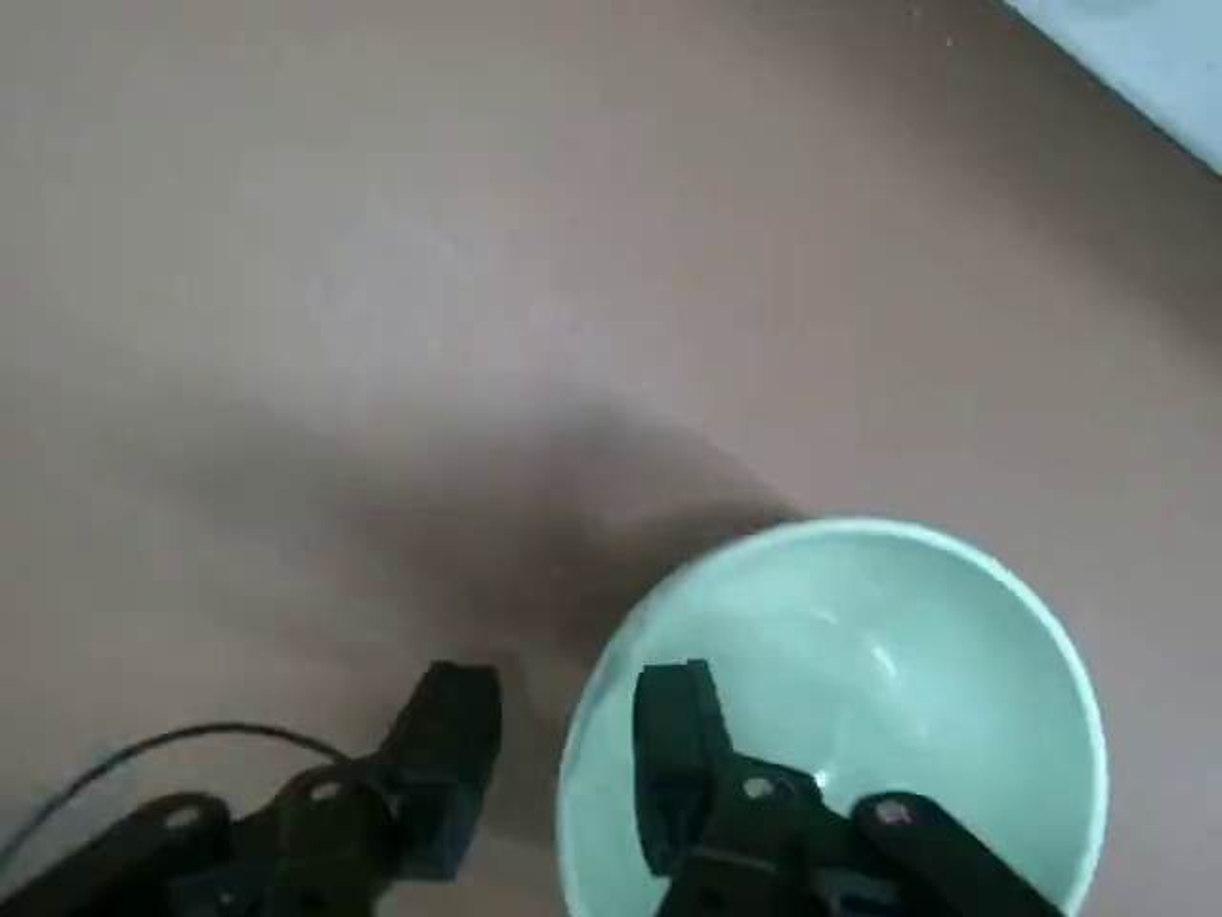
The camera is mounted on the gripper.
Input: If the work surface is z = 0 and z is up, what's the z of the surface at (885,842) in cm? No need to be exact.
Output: 12 centimetres
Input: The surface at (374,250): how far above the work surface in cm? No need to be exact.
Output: 0 centimetres
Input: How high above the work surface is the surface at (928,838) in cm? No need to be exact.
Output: 12 centimetres
